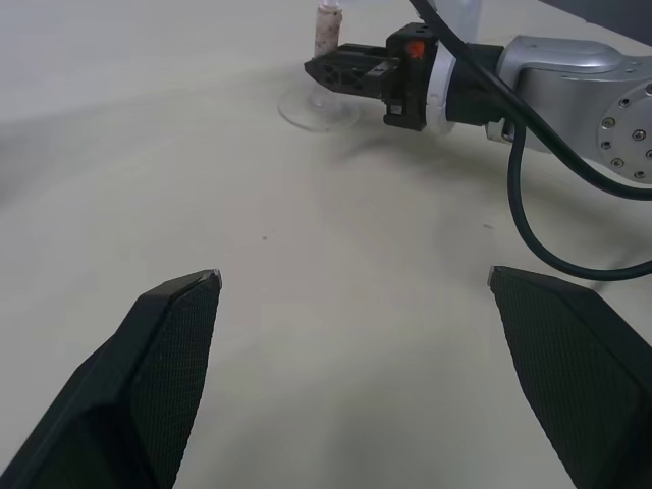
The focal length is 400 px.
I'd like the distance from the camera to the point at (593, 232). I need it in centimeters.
I'd estimate 26 cm.

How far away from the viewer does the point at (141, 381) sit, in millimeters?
The point at (141, 381) sits about 61 mm away.

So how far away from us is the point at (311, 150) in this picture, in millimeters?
About 280 mm.

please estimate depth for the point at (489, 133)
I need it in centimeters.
Roughly 24 cm.

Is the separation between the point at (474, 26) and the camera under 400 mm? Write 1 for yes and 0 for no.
1

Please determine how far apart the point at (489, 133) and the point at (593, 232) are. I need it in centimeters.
Estimated: 10 cm.

